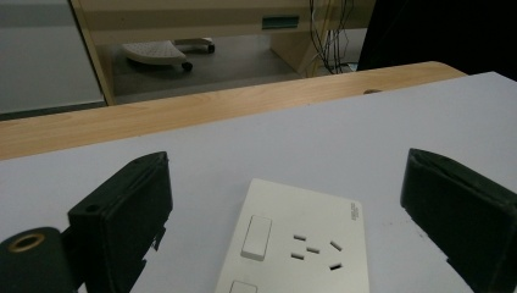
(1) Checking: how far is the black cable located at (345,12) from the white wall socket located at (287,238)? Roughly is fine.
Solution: ~1626 mm
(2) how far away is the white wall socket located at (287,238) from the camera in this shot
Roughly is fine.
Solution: Estimated at 166 mm.
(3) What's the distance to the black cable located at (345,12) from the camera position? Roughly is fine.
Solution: About 1489 mm.
